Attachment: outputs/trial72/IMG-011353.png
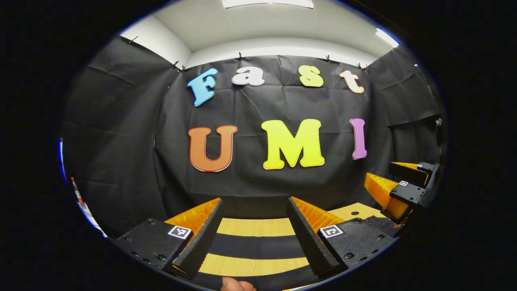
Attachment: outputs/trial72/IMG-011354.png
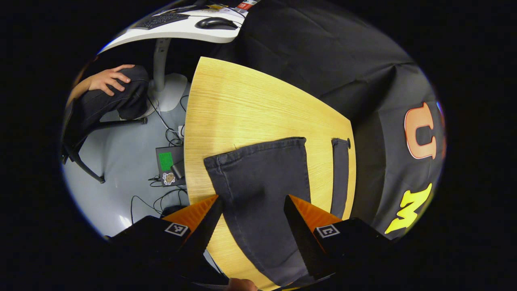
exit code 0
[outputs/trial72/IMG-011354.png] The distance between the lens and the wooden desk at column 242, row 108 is 18.9 cm.
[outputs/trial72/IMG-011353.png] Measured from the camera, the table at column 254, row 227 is 56.0 cm away.
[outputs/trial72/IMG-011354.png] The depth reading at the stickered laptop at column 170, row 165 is 43.8 cm.
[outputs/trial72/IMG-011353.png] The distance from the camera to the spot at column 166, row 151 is 68.9 cm.
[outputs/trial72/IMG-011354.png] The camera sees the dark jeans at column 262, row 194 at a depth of 18.0 cm.
